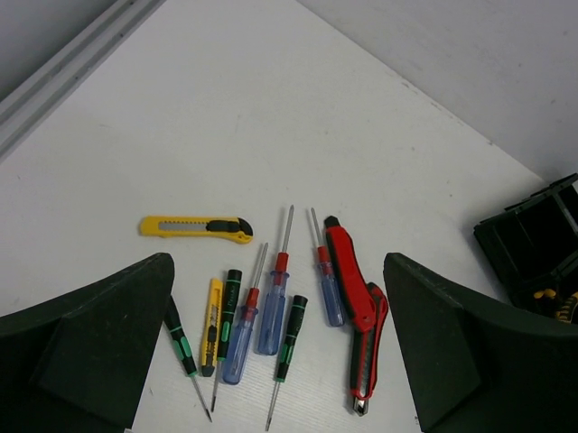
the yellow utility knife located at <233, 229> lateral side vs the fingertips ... left
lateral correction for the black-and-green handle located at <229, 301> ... 6.0 centimetres to the left
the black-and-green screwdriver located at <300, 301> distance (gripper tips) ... 27.9 centimetres
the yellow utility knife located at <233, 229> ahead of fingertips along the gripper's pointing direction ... 17.3 centimetres
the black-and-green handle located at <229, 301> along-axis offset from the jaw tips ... 9.2 centimetres
